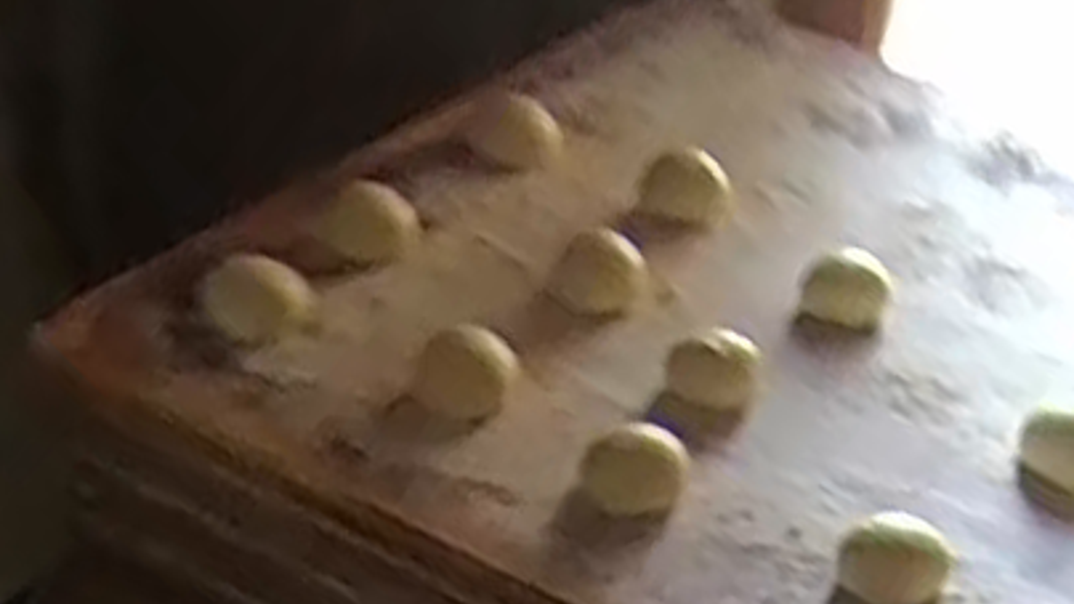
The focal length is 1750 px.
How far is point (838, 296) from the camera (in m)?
0.658
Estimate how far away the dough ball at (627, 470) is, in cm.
55.3
